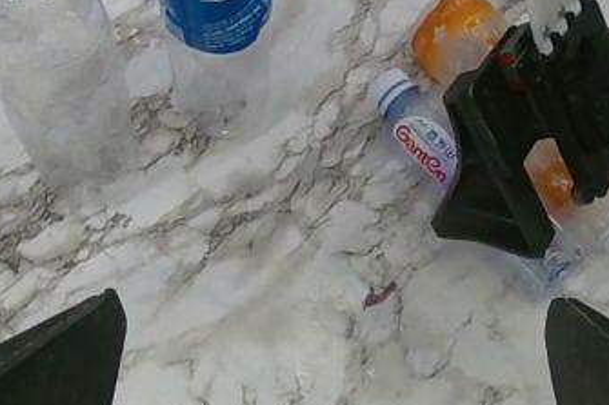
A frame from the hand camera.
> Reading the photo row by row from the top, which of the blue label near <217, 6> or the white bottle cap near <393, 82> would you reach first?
The blue label
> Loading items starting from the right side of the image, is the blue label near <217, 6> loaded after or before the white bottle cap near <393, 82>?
After
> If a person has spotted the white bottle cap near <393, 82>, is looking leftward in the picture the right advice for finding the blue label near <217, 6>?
Yes
